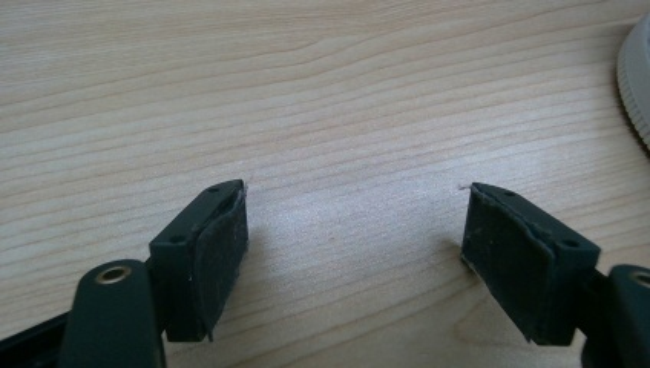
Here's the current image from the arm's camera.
Prompt: Which sits further from the lens, the point at [635, 192] or the point at [235, 267]?
Response: point at [635, 192]

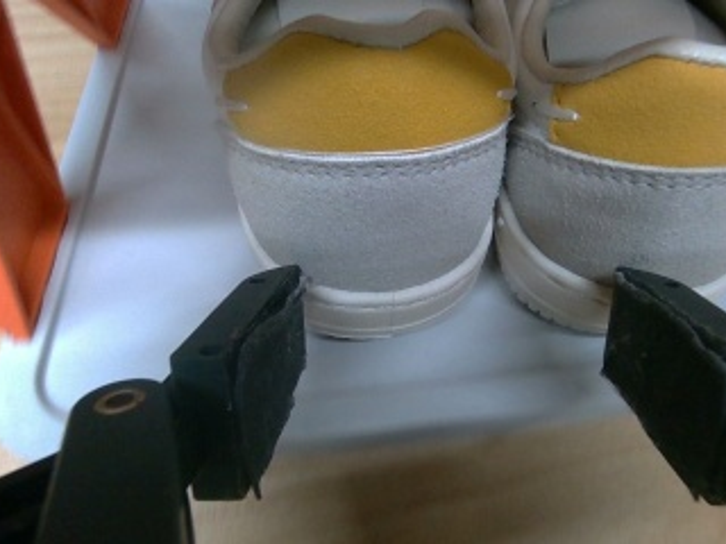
Prompt: Which sits further from the lens, the point at [402, 522] or the point at [243, 103]?
Response: point at [402, 522]

